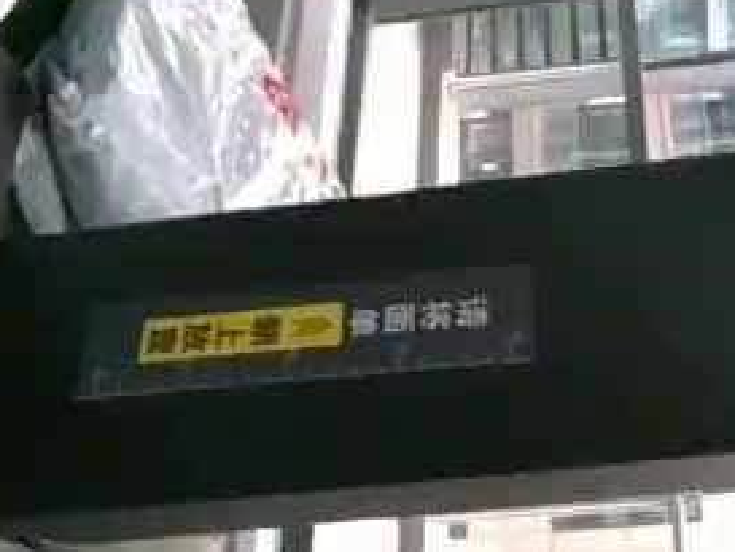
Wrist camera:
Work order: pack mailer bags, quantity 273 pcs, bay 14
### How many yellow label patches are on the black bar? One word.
One

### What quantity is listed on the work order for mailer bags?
The work order lists 273 pcs.

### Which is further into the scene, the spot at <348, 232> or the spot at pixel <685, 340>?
The spot at <348, 232>.

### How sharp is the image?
Soft and blurry

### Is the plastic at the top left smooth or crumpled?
It's crumpled.

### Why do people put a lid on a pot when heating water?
A lid traps heat and steam, so the water boils faster.

